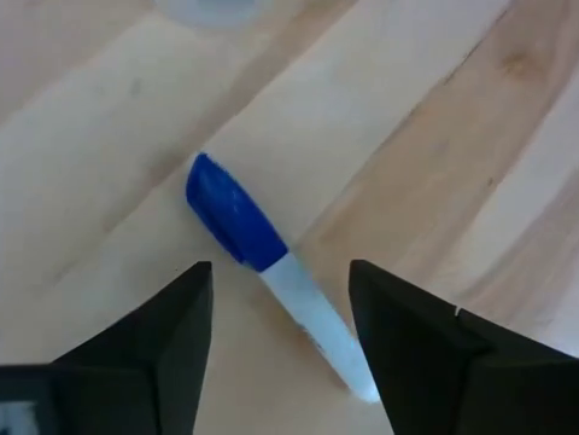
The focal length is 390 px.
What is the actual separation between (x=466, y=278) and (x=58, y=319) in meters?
0.13

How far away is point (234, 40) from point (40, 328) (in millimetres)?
110

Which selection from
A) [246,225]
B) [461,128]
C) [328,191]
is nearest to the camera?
[246,225]

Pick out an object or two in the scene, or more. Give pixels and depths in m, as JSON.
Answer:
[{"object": "blue-capped marker", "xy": [273, 278], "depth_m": 0.118}]

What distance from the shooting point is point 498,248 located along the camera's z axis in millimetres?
149

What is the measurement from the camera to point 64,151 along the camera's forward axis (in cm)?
11.2

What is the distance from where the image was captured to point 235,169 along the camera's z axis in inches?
4.99

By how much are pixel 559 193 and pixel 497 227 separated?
0.03 meters

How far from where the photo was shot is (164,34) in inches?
5.08

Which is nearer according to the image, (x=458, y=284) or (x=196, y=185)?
(x=196, y=185)

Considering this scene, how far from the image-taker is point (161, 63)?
127mm

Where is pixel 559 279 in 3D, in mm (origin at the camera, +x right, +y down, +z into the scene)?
(99, 23, 153)

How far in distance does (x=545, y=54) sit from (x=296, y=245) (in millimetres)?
142

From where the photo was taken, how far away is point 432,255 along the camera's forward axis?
0.461 ft

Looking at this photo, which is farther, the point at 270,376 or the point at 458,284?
the point at 458,284

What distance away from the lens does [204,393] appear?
0.361 feet

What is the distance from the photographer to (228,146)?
5.02 inches

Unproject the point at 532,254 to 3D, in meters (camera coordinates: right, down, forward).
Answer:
(0.089, 0.013, 0.153)
